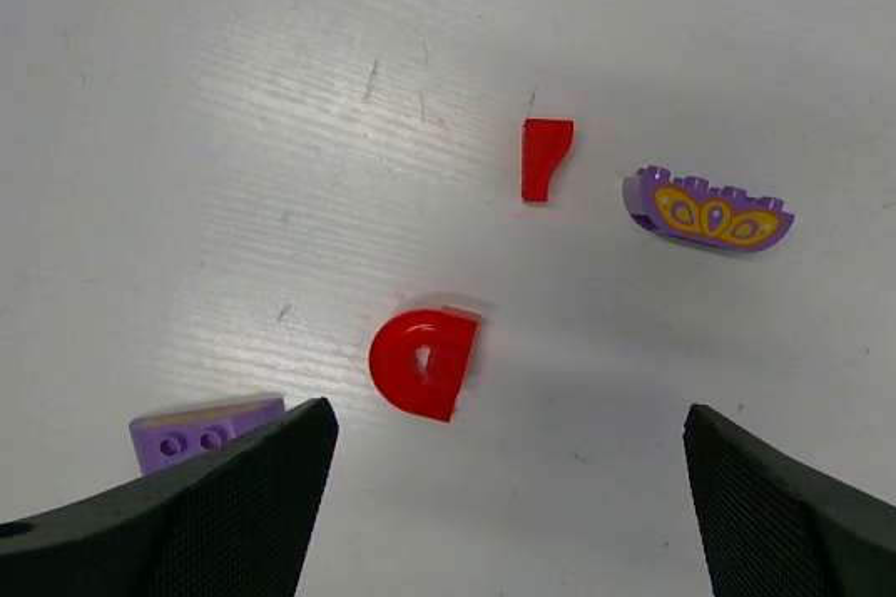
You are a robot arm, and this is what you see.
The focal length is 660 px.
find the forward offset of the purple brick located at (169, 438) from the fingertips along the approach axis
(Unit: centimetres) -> Around 4.9cm
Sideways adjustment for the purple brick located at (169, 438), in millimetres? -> Left 138mm
